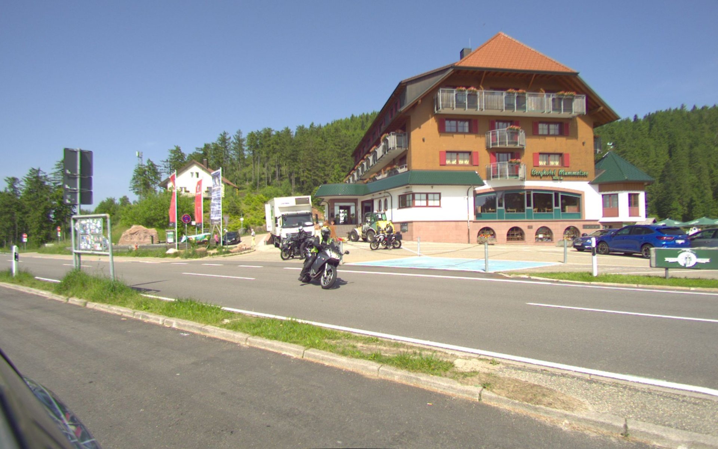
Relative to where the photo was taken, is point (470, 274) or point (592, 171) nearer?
point (470, 274)

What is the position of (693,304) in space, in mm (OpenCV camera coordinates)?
(6335, 1459, 6953)

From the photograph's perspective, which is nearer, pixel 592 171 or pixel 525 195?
pixel 592 171

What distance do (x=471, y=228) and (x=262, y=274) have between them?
23.5 m

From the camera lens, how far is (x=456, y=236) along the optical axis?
32.3 metres

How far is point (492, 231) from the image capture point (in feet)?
113

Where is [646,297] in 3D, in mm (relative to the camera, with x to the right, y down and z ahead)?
(6027, 1481, 7674)

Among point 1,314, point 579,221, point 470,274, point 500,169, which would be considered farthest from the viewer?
point 579,221

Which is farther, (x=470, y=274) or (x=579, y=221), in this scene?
(x=579, y=221)

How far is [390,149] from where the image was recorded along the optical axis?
1341 inches

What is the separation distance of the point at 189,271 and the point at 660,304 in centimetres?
1525

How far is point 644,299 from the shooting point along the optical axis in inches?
291

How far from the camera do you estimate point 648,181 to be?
3411 centimetres

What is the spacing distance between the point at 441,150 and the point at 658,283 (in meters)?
25.7

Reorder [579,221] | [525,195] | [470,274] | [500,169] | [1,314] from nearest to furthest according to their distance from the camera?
[1,314] → [470,274] → [500,169] → [579,221] → [525,195]

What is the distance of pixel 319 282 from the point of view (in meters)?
9.48

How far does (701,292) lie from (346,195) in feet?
106

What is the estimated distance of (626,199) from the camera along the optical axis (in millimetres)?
34718

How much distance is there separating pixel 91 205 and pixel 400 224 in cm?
2694

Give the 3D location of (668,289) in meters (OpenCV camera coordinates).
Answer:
(7.40, 1.50, 8.77)

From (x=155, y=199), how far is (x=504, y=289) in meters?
51.2

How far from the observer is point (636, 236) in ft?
61.9

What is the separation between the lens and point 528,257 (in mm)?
18577
